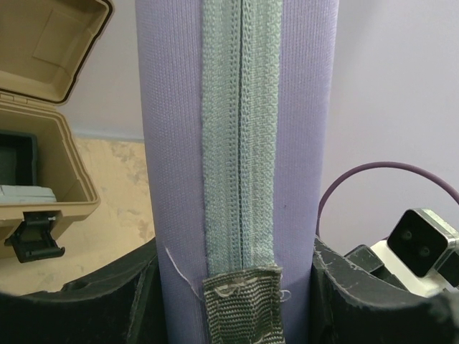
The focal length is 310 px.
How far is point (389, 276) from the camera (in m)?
0.229
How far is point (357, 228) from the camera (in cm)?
86.1
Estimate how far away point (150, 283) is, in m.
0.079
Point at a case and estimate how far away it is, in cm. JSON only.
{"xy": [21, 39], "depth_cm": 51.0}
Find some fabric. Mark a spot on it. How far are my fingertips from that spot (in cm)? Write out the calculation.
Where the fingertips would meet: at (243, 225), depth ≈ 14.8 cm
Fabric: at (243, 311), depth ≈ 7.5 cm
Forward = object depth - fingertip depth = 7.5 - 14.8 = -7.3 cm
Right of the fingertips ≈ 0.4 cm
Down from the fingertips ≈ 0.9 cm
Total distance = √(forward² + right² + down²) = √((-7.3)² + 0.4² + 0.9²) = 7.4 cm
